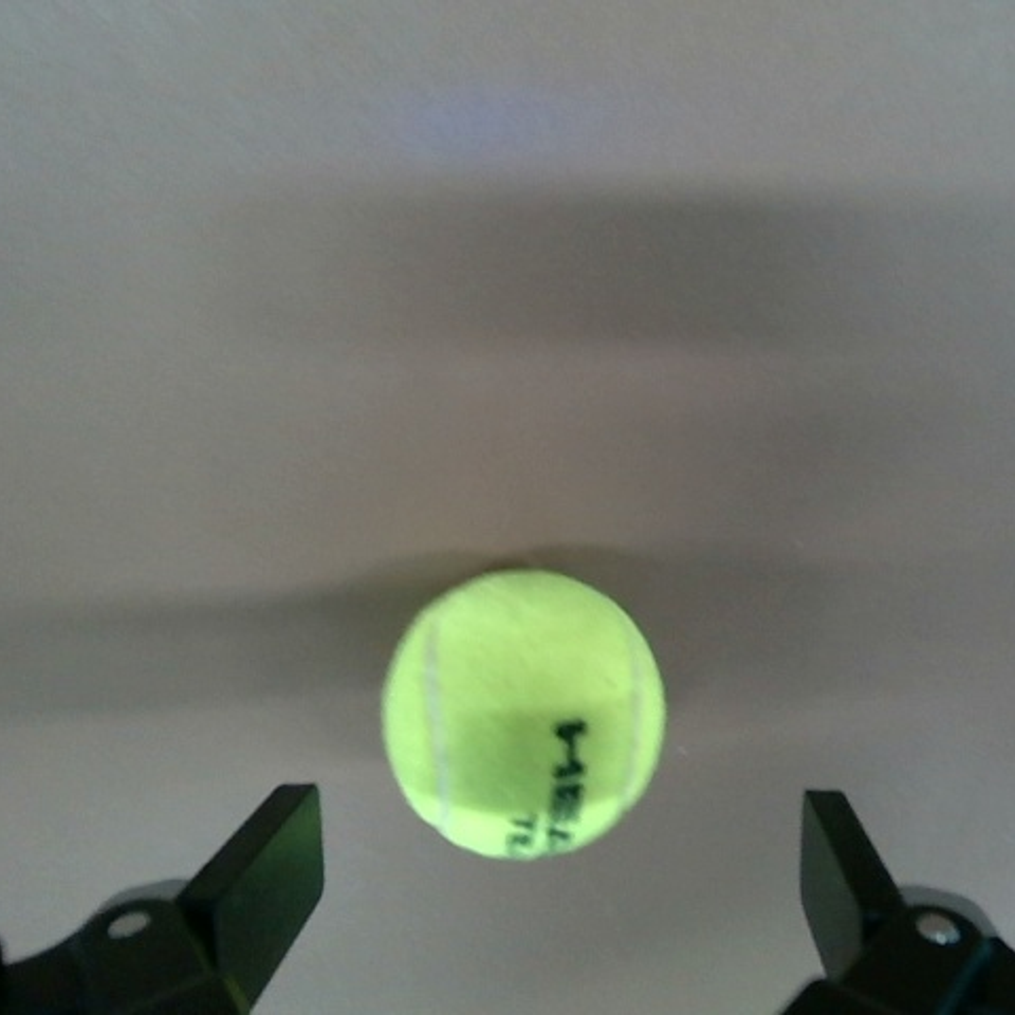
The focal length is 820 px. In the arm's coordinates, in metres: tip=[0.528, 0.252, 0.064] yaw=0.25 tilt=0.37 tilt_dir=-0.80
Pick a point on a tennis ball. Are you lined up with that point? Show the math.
Tennis ball: pixel (523, 711)
Spot straight below the gripper: (561, 770)
Offset right in the image ≈ -0.007 m
Offset up in the image ≈ 0.014 m
Image right, in the arm's axes = (cos(yaw), sin(yaw)) = (cos(0.25), sin(0.25)) = (0.969, 0.247)
Image up, in the arm's axes = (-sin(yaw), cos(yaw)) = (-0.247, 0.969)
Move = offset right × image right + offset up × image up = -0.007 × (0.969, 0.247) + 0.014 × (-0.247, 0.969) = (-0.010, 0.012) m
Target = tip + move = (0.528, 0.252) + (-0.010, 0.012) = (0.518, 0.264) m
Length of the move = √((-0.010)² + 0.012²) = 0.016 m
Lined up (within 0.02 m)? 0.016 < 0.02, so yes
